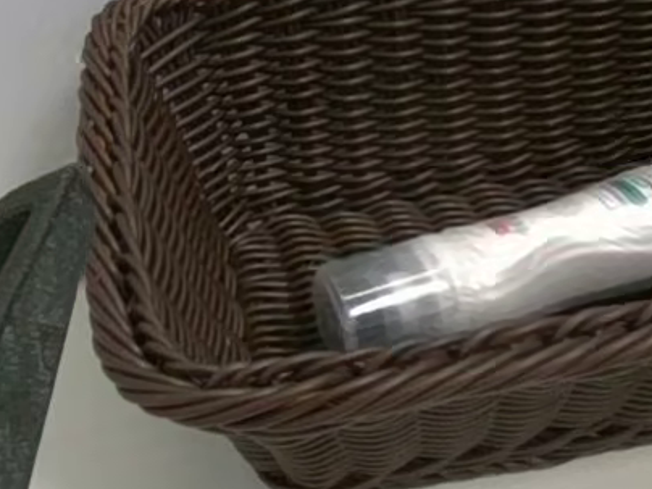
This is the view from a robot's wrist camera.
<question>Could you estimate how far the spot at pixel 570,99 is from the camera? I need it in millimeters. No need to be exact.</question>
<answer>419 mm.</answer>
<question>If you measured straight from the spot at pixel 218,247 to the spot at pixel 297,434 with a ruler, what would you get? I need it in millimeters. No need to be exact.</question>
<answer>133 mm.</answer>
<question>I'd like to know the distance between the spot at pixel 518,128 and the spot at pixel 271,28. I need it in millimeters. No need to be exact.</question>
<answer>111 mm.</answer>
